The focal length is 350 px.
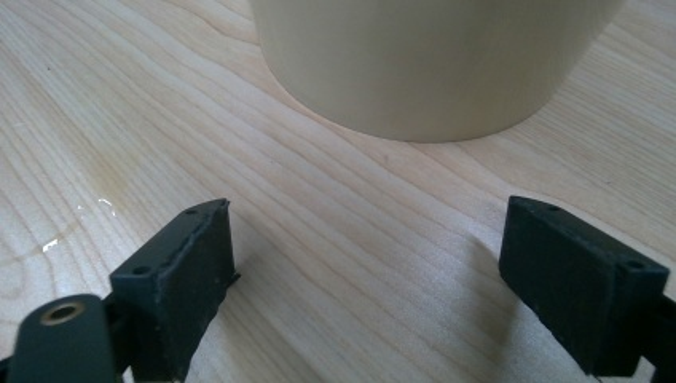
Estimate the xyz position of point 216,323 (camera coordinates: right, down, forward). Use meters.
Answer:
(-0.033, 0.036, 0.094)

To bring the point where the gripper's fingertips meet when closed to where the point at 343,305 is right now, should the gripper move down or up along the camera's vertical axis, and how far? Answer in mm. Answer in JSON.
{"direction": "down", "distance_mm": 25}

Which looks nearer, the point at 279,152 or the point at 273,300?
the point at 273,300

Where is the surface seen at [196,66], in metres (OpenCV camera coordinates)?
(-0.058, -0.052, 0.143)

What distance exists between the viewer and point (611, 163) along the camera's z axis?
0.388ft

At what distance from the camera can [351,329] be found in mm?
93

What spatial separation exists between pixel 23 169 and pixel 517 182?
0.168m

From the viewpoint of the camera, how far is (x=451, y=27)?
0.085 m

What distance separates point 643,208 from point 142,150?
0.168 meters

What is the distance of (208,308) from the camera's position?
6.8cm

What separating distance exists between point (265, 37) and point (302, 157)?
0.157 ft

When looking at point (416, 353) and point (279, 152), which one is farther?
point (279, 152)

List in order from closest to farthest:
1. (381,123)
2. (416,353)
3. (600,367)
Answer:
(600,367), (416,353), (381,123)

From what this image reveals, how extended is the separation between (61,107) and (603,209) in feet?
0.643

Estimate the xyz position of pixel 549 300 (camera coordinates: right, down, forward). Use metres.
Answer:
(0.046, 0.024, 0.075)

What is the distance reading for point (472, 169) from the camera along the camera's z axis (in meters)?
0.118

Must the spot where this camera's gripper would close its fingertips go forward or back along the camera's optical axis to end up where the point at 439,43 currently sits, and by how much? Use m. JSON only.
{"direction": "back", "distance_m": 0.023}

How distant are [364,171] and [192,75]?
0.270 ft

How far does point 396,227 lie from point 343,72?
5.1 centimetres

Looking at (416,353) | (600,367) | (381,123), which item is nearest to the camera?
(600,367)

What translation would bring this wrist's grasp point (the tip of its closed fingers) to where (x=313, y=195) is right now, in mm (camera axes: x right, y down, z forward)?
(-17, -5, 1)

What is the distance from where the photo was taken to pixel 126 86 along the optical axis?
0.137m

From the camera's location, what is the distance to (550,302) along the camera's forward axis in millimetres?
75

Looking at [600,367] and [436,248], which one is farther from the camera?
[436,248]

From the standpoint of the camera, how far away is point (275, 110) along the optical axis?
0.131 m

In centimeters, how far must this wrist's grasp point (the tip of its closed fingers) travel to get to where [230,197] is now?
4.4

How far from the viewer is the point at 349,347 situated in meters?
0.091
